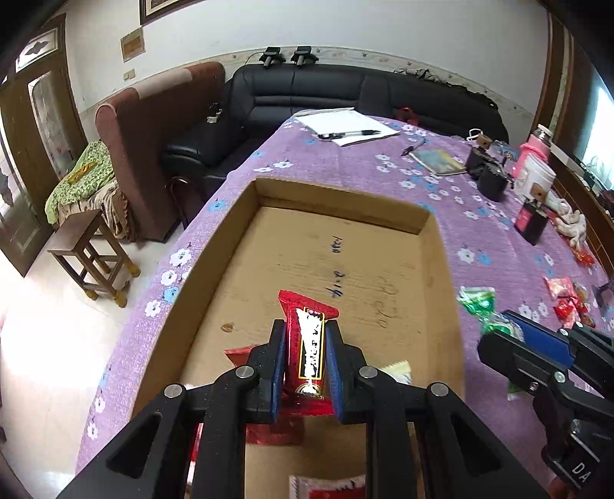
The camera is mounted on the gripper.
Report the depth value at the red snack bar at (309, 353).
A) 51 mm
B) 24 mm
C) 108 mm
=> C
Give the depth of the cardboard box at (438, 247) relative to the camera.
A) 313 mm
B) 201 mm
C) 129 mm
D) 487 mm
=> B
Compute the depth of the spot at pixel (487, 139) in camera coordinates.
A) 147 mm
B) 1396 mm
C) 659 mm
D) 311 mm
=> D
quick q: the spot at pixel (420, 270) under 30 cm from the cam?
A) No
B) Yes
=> B
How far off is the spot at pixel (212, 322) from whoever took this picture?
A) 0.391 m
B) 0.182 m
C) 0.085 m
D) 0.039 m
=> B
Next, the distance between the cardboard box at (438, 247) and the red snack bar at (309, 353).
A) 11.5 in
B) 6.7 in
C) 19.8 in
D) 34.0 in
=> B
